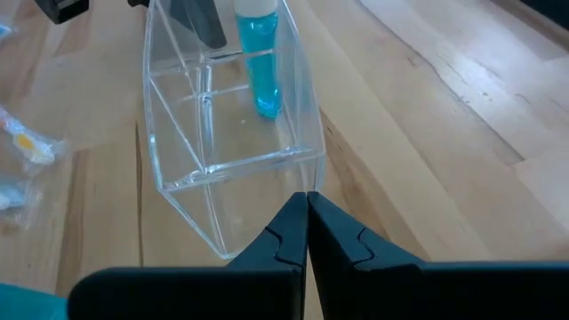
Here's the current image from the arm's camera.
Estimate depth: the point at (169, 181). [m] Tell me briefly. The depth of the point at (169, 181) is 0.18 meters.
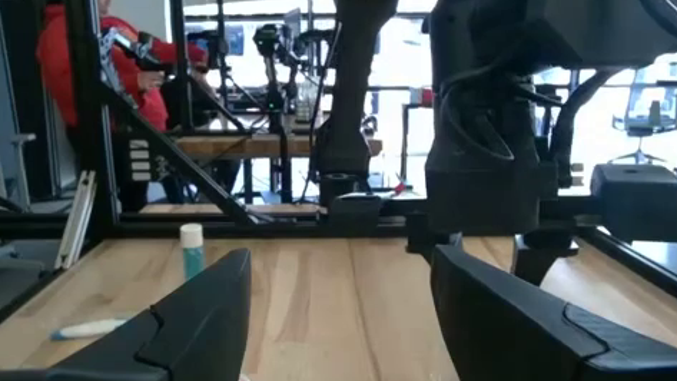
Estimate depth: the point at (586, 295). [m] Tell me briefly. The depth of the point at (586, 295) is 0.53 meters.
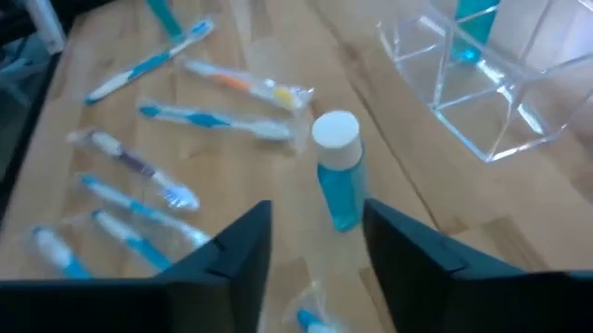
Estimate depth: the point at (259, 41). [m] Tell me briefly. The depth of the point at (259, 41) is 0.35 meters.
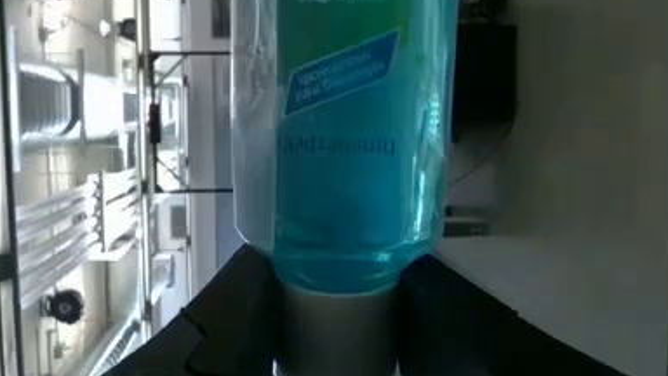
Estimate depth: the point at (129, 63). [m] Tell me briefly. The depth of the point at (129, 63) is 4.68 meters.
